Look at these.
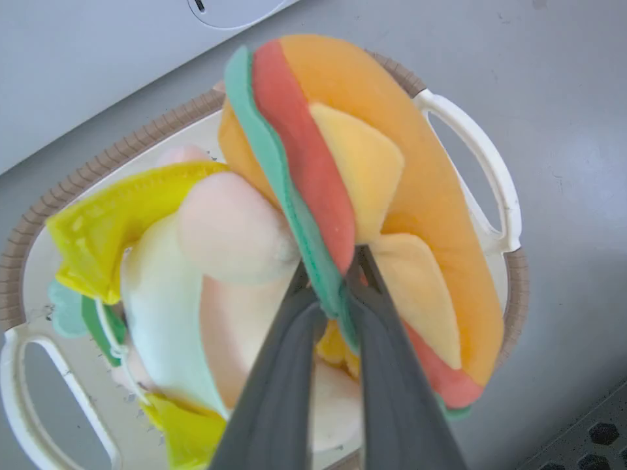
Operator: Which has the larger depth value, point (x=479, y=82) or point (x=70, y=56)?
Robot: point (x=479, y=82)
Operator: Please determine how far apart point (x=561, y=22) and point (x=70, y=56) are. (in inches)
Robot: 20.0 inches
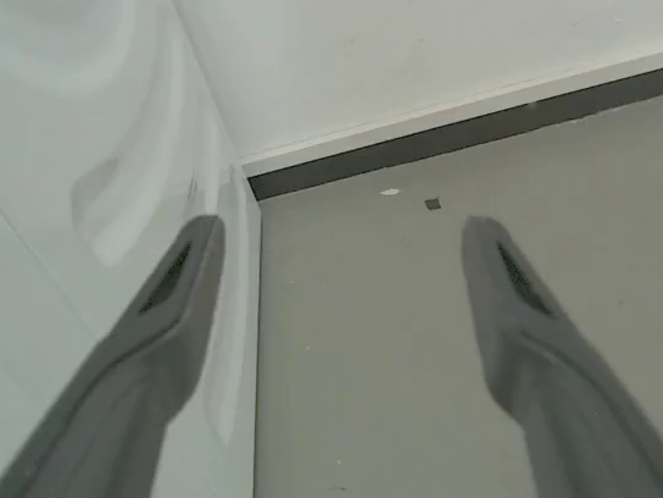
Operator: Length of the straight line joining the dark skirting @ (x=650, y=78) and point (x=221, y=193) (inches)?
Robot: 22.3 inches
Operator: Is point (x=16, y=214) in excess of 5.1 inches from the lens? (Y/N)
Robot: Y
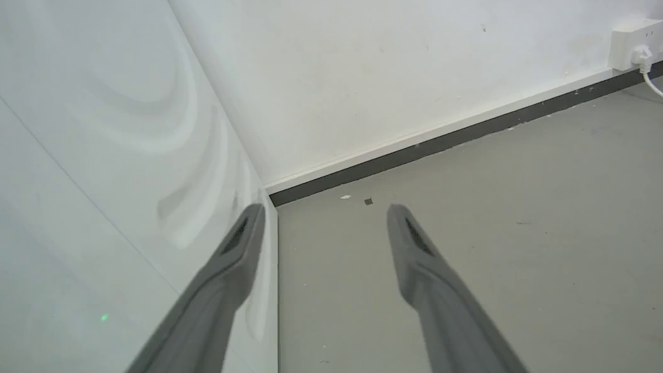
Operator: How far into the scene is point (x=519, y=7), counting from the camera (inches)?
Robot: 25.2 inches
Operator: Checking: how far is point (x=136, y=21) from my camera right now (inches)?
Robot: 15.0 inches
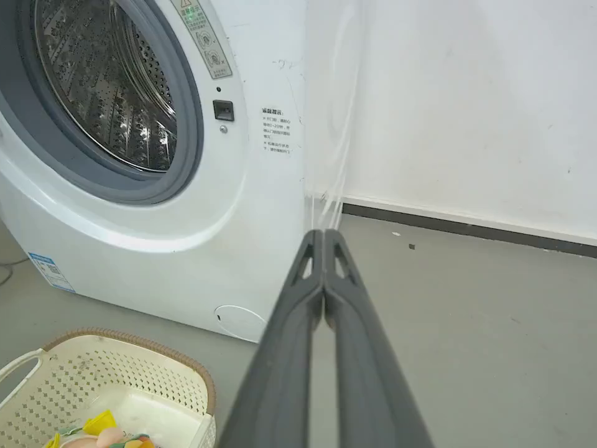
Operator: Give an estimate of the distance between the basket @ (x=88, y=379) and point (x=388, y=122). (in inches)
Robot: 33.2 inches
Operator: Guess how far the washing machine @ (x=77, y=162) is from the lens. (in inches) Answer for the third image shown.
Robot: 8.5 inches
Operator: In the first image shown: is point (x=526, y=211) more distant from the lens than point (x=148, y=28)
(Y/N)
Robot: Y
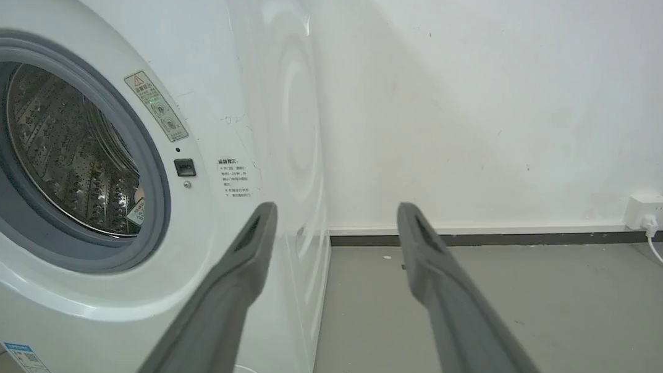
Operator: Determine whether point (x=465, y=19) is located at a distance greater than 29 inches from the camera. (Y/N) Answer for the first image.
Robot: N
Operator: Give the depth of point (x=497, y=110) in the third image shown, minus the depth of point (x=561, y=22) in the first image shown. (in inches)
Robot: 16.0 inches
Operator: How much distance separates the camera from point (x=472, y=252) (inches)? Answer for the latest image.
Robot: 36.1 inches
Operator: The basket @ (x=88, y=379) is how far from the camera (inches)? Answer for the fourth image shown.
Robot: 21.4 inches
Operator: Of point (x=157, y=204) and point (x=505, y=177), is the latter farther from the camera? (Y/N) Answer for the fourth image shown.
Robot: Y
